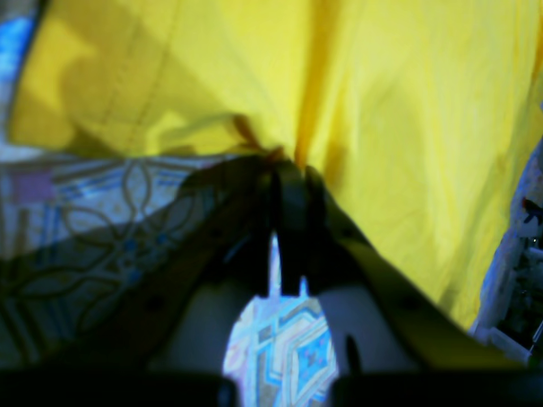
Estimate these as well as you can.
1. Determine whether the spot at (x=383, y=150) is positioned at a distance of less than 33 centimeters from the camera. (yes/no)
Yes.
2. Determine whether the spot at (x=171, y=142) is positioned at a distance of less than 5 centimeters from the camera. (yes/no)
No.
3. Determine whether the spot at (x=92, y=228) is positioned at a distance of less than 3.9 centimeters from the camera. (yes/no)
No.
